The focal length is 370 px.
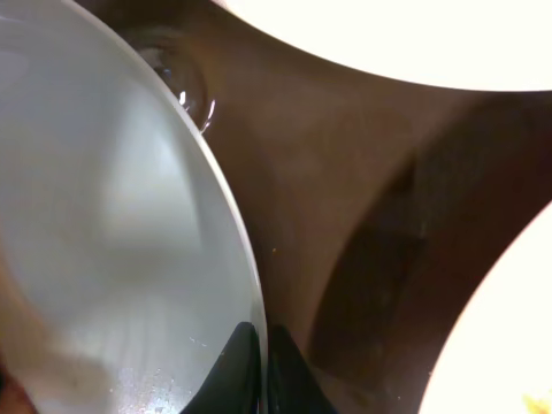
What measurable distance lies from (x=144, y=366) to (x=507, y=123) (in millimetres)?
117

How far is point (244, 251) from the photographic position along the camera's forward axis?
10.0 cm

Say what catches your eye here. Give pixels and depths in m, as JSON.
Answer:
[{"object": "brown tray", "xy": [332, 197], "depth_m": 0.097}]

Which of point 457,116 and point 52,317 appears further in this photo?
point 52,317

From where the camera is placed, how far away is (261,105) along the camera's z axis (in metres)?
0.10

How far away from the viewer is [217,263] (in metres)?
0.10

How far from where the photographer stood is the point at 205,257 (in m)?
0.10

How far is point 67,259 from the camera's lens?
11.0 centimetres

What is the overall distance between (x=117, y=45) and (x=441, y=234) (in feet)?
0.32

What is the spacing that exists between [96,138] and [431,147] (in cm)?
8.9

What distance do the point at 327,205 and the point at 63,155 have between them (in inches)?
3.03

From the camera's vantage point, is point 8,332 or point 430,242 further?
point 8,332

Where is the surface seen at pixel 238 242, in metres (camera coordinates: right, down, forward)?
(-0.010, 0.009, 0.100)

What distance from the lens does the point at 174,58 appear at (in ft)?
0.33

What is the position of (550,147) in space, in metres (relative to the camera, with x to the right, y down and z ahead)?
(0.061, -0.013, 0.085)

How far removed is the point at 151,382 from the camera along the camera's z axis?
112 mm

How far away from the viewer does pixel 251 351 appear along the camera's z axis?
0.08 metres
